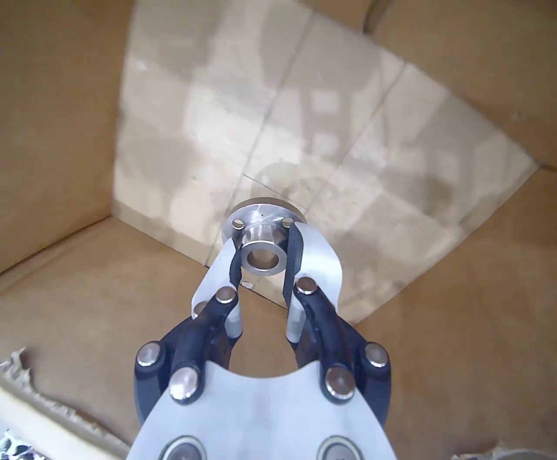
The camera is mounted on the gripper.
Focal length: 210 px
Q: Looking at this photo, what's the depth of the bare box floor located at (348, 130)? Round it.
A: Estimated at 14 cm.
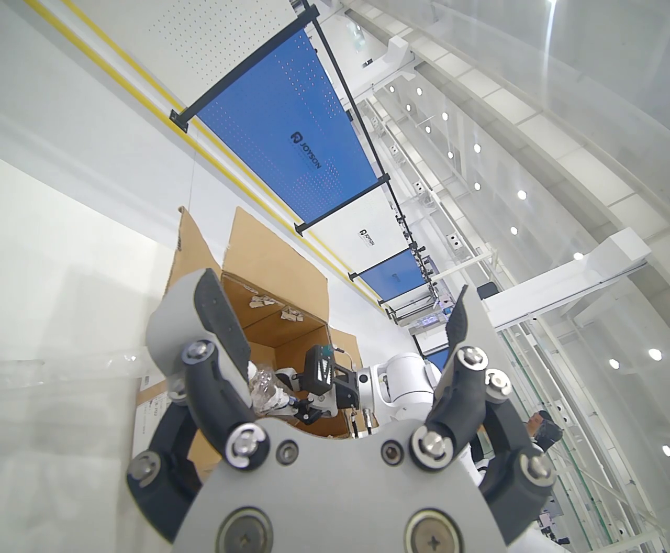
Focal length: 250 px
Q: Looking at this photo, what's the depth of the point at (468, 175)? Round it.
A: Estimated at 884 cm.
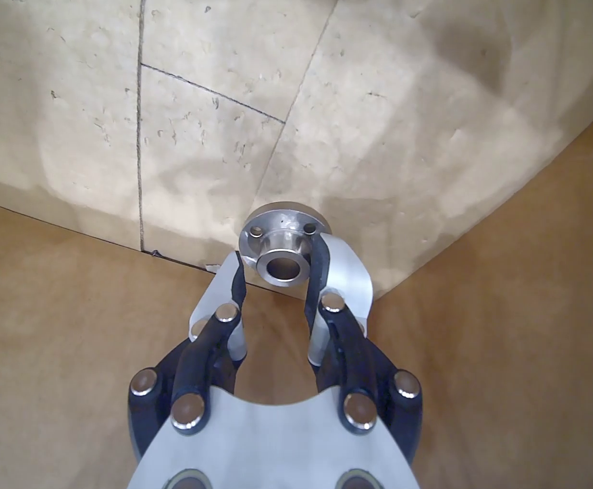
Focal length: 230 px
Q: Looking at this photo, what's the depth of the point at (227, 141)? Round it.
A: Estimated at 12 cm.
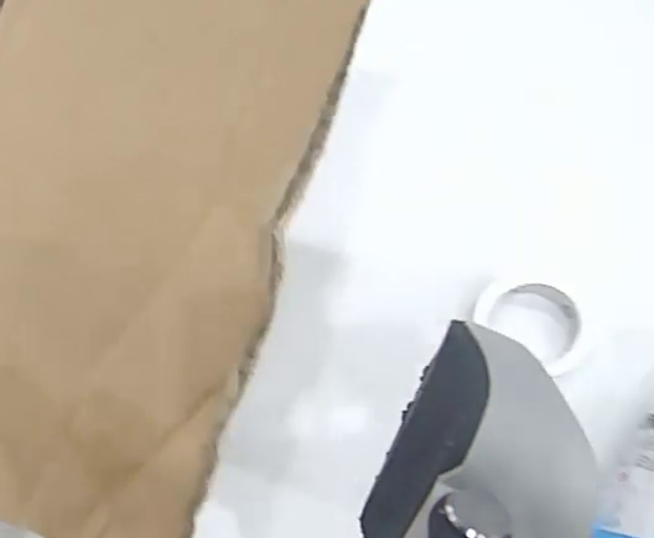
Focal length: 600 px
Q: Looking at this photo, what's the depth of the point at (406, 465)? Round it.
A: Estimated at 9 cm.
